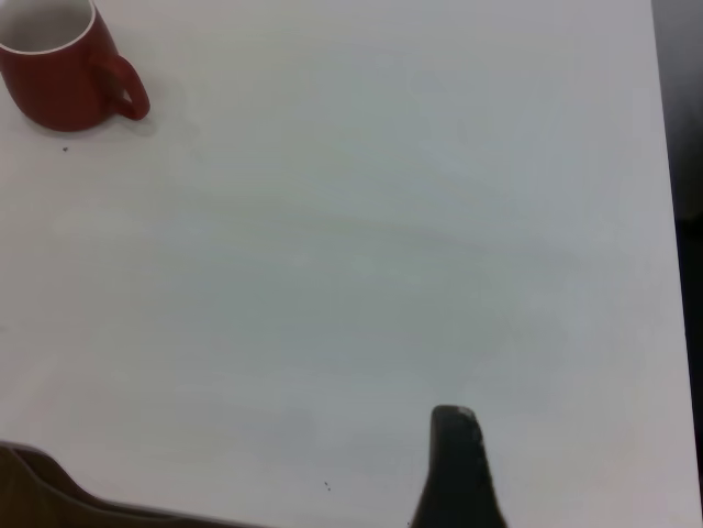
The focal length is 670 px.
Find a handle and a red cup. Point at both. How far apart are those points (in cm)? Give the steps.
Handle: pixel (135, 109), depth ≈ 56.3 cm
Red cup: pixel (67, 77), depth ≈ 52.2 cm
Offset in the image plane ≈ 4.2 cm
Depth offset = 56.3 - 52.2 = 4.1 cm
Straight-line distance = √(offset in the image plane² + depth offset²) = √(4.2² + 4.1²) = 5.9 cm
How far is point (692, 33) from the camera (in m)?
0.803
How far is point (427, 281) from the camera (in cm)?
53.2
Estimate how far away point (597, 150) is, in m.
0.603
